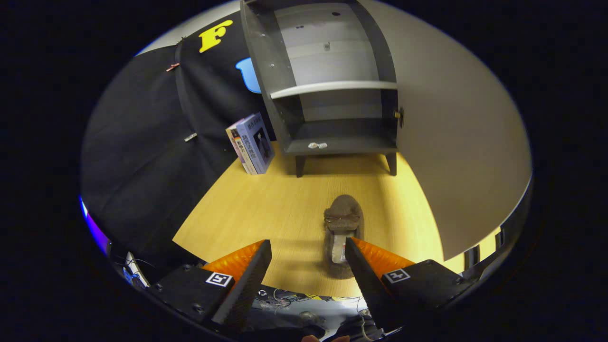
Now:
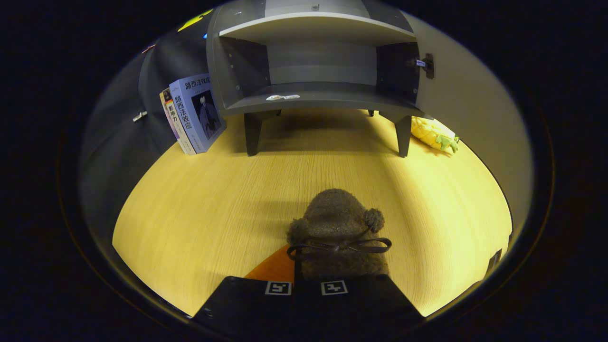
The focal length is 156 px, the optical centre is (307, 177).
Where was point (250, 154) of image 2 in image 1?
[297, 176]
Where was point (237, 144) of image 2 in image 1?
[287, 169]
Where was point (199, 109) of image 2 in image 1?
[258, 143]
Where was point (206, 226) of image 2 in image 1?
[276, 217]
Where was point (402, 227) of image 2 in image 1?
[382, 219]
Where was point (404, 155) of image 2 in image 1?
[394, 174]
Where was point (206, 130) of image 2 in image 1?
[264, 158]
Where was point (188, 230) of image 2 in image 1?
[262, 220]
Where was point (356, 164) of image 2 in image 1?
[361, 182]
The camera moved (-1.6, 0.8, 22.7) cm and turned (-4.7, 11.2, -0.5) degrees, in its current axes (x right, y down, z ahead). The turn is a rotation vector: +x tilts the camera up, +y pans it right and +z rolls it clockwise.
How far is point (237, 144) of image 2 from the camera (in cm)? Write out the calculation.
Same point in image 1: (287, 169)
Lens distortion: too large to triangulate
Depth by eye ~ 38.2 cm
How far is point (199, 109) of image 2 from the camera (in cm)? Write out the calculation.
Same point in image 1: (258, 143)
Lens distortion: too large to triangulate
Depth by eye ~ 31.4 cm
